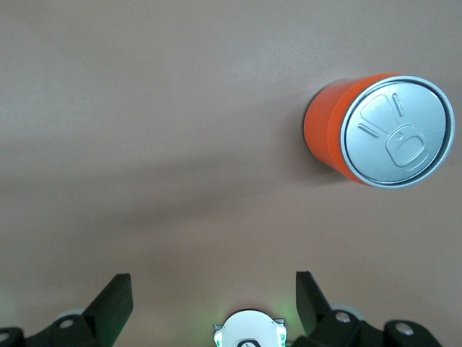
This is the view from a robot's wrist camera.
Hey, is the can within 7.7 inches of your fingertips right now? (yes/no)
No
